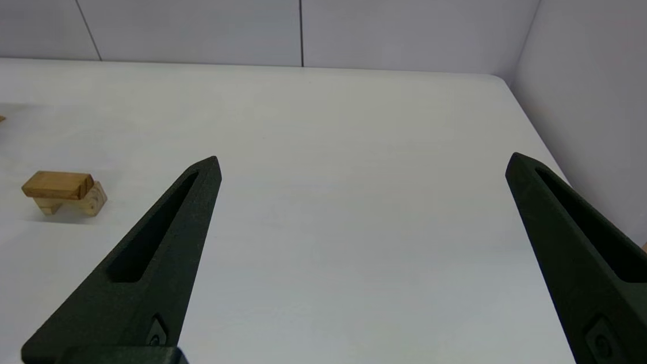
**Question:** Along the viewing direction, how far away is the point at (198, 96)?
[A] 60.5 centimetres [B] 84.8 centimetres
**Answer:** [A] 60.5 centimetres

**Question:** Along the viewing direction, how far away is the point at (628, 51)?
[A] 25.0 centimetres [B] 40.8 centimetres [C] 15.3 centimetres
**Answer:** [B] 40.8 centimetres

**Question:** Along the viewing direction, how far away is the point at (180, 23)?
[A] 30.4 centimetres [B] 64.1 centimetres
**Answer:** [B] 64.1 centimetres

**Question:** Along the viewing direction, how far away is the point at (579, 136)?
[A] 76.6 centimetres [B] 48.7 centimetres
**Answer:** [B] 48.7 centimetres

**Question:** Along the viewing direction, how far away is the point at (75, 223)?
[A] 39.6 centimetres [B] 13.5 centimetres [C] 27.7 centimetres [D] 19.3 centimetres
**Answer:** [A] 39.6 centimetres

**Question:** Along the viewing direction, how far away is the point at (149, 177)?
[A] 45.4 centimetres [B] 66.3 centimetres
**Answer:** [A] 45.4 centimetres

